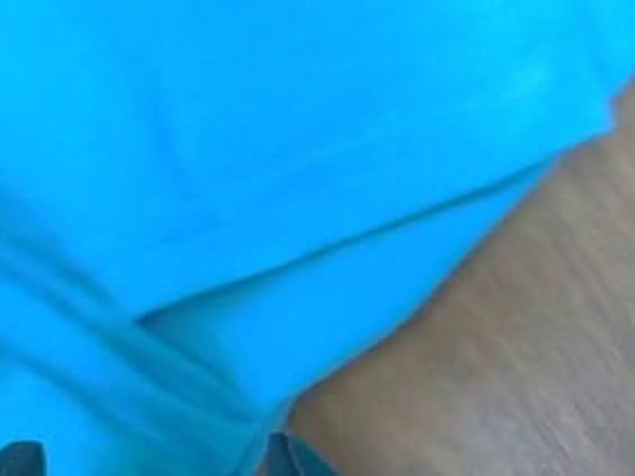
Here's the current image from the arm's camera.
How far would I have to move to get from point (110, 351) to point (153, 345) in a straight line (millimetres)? 9 millimetres
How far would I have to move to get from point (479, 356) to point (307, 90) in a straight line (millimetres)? 64 millimetres
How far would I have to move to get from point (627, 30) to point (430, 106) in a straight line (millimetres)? 39 millimetres
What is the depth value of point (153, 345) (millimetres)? 174 millimetres
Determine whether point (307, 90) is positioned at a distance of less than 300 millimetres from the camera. yes
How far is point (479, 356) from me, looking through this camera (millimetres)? 187 millimetres
